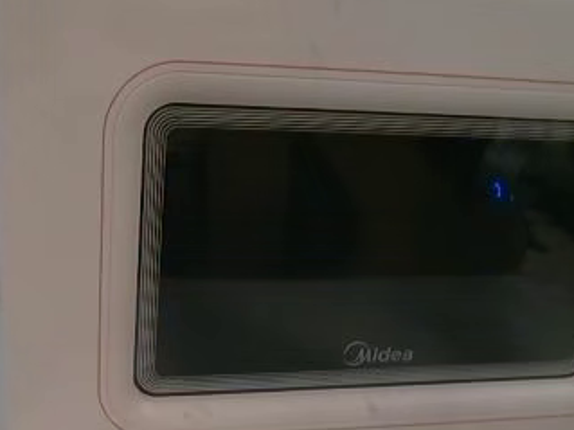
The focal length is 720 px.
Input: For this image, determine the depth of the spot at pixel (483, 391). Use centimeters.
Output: 36.0
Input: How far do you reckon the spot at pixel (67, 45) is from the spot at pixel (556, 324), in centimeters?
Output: 26.7
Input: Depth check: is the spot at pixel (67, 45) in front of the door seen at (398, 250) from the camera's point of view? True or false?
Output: true
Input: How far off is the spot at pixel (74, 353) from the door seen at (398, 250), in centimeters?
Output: 14.8
